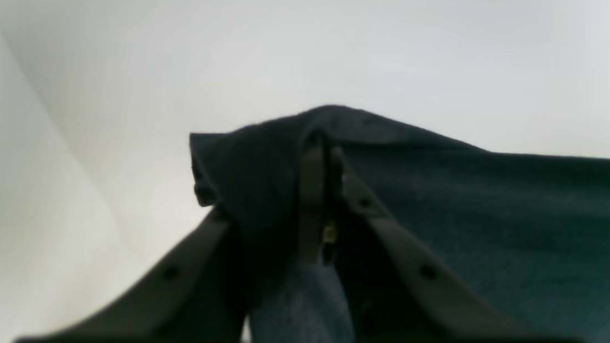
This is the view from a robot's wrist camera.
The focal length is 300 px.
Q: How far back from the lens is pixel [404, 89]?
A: approximately 46.4 centimetres
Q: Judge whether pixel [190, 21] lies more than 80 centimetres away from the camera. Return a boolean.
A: false
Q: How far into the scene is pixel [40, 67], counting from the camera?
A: approximately 47.4 centimetres
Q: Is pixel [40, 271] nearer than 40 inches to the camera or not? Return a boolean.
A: true
